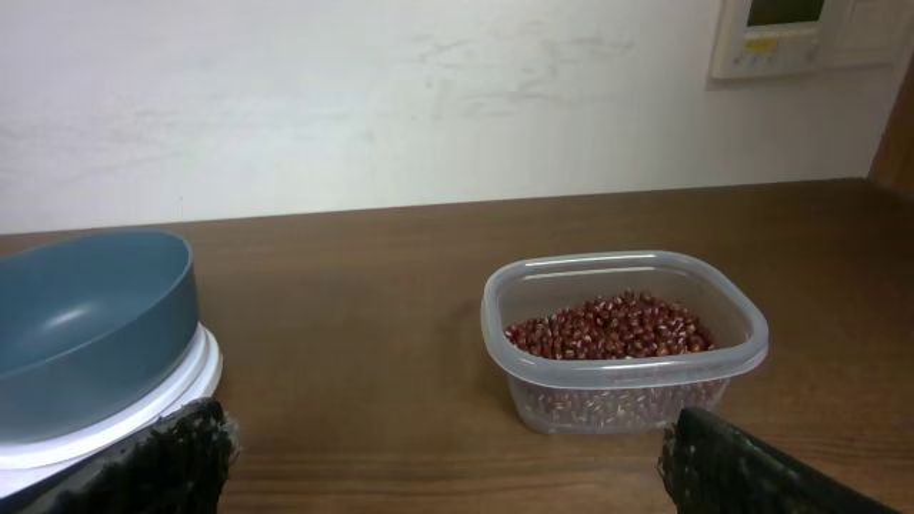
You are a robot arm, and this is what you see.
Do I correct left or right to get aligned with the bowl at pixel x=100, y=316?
left
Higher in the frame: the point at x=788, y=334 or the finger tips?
the point at x=788, y=334
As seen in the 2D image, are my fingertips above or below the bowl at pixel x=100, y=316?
below
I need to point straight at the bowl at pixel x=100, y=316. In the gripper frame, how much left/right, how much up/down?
left 27.5cm, down 11.9cm
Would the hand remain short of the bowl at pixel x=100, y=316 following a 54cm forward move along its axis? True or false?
false
